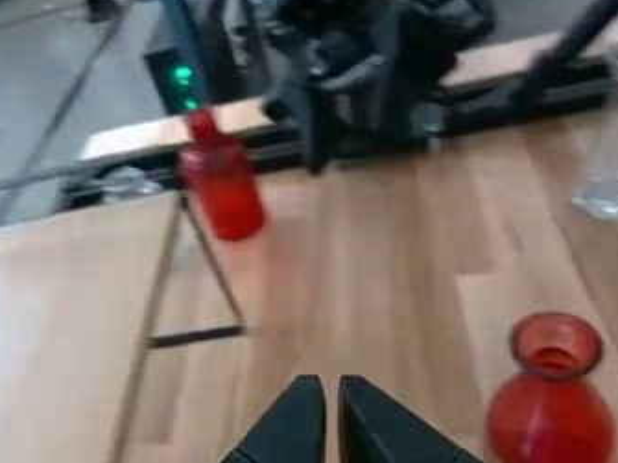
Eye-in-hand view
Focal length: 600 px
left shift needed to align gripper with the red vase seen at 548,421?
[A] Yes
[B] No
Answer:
B
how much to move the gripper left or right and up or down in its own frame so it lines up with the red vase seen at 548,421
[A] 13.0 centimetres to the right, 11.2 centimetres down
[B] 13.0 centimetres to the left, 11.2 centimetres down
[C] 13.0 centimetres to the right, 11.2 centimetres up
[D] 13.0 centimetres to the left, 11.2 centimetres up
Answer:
A
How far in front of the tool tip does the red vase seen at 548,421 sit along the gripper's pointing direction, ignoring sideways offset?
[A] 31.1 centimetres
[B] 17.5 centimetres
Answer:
B
